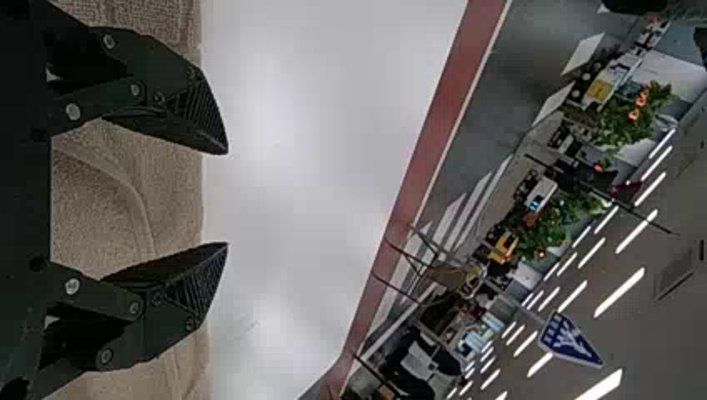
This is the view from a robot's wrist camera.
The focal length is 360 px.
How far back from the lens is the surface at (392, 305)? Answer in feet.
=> The camera is 18.1 ft from the surface at (392, 305).
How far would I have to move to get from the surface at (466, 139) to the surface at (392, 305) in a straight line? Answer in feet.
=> Best guess: 9.7 ft.
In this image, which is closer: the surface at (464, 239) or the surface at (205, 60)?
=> the surface at (205, 60)
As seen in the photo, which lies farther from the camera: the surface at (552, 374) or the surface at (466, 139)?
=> Farther: the surface at (552, 374)
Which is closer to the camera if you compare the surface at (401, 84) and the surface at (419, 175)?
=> It's the surface at (401, 84).
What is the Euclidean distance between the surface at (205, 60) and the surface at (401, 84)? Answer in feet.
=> Roughly 0.8 ft.
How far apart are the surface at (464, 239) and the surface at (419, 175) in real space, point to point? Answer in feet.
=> About 15.3 ft, straight-line.
